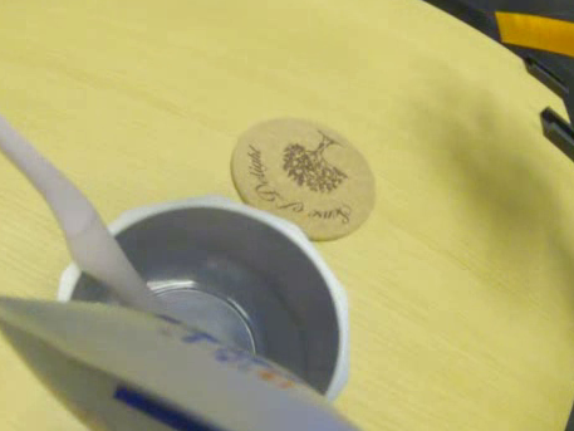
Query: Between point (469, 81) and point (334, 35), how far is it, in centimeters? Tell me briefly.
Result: The straight-line distance between point (334, 35) and point (469, 81) is 15.1 centimeters.
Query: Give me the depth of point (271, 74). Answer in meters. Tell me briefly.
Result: The camera sees point (271, 74) at a depth of 0.285 meters.
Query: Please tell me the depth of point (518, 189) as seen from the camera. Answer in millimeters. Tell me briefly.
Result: Seen from the camera, point (518, 189) lies at a depth of 308 millimeters.
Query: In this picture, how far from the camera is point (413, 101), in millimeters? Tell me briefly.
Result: Seen from the camera, point (413, 101) lies at a depth of 314 millimeters.
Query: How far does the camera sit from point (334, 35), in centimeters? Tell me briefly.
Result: The depth of point (334, 35) is 34.0 centimeters.
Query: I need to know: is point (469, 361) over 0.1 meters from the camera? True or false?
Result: True
